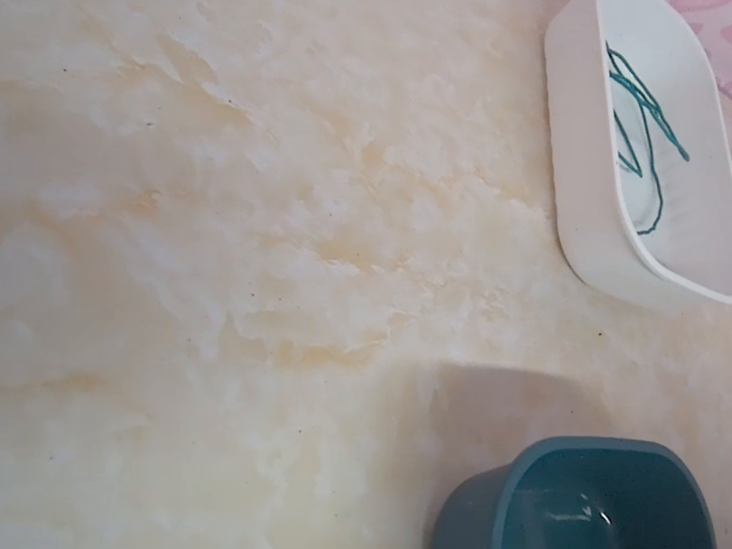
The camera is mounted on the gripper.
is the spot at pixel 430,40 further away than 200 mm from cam yep
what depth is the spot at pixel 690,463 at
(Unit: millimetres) The depth is 417 mm.
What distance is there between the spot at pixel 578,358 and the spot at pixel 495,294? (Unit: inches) approx 3.1 in
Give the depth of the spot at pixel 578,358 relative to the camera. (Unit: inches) Estimated at 15.2 in.
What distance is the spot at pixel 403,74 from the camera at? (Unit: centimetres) Depth: 37.9 cm.
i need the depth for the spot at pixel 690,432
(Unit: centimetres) I'd say 42.9 cm.
